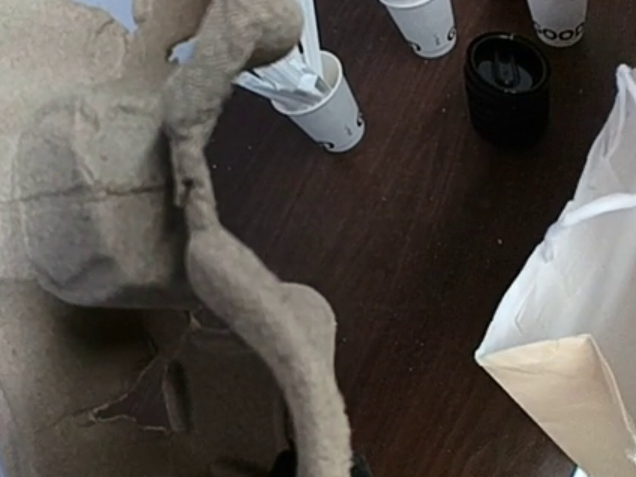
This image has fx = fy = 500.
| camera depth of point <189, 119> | 6.8 centimetres. |
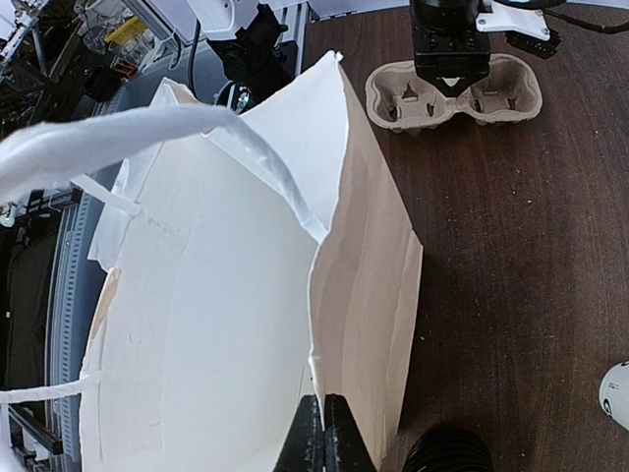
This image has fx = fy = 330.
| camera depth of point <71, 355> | 48.7 centimetres. |
